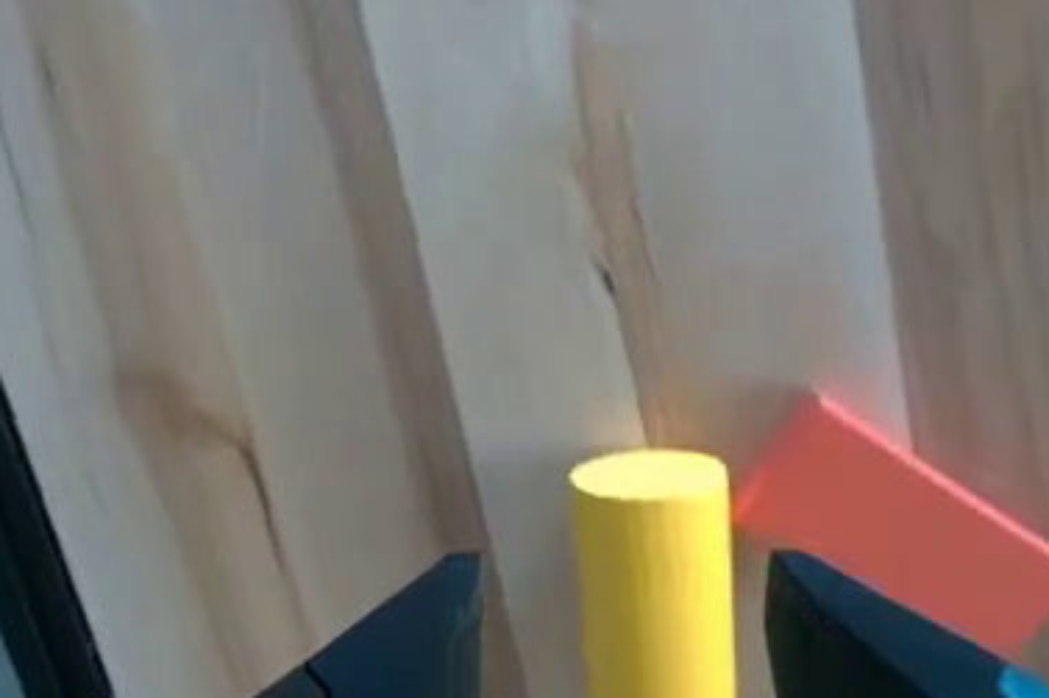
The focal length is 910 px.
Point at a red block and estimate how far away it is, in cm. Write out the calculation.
Position in the image: (844, 499)
Edge pixels: (765, 452), (1036, 628)
Span in the image = √((1036 - 765)² + (628 - 452)²) = 323 px
Actual span ≈ 6.3 cm
Distance from the camera = focal length × actual span / span in the image = 910 × 6.3 / 323 = 17.7 cm
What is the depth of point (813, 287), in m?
0.176
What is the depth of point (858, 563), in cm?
17.9
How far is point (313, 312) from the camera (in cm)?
18.4
